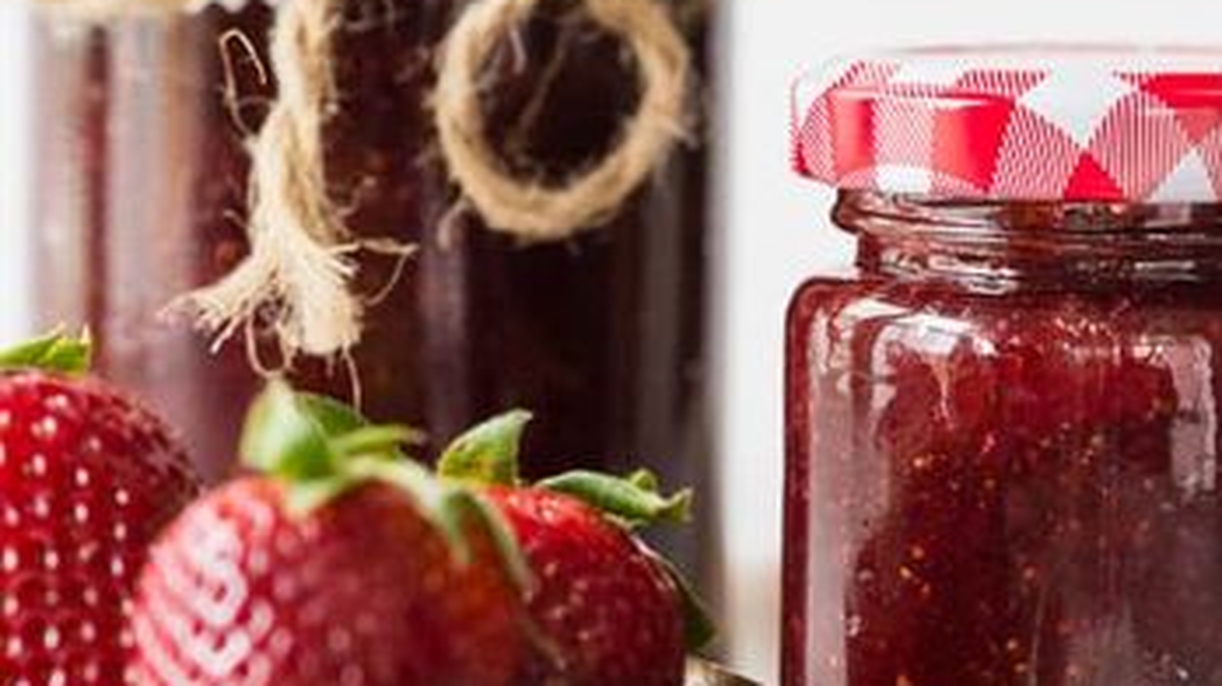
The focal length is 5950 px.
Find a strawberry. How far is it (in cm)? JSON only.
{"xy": [327, 596], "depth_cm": 52.6}
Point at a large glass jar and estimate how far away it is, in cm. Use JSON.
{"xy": [1115, 470], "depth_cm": 58.3}
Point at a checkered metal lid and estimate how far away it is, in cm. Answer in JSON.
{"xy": [1118, 127], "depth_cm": 57.9}
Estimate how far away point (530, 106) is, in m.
0.680
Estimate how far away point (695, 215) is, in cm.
71.4
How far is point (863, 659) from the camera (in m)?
0.601
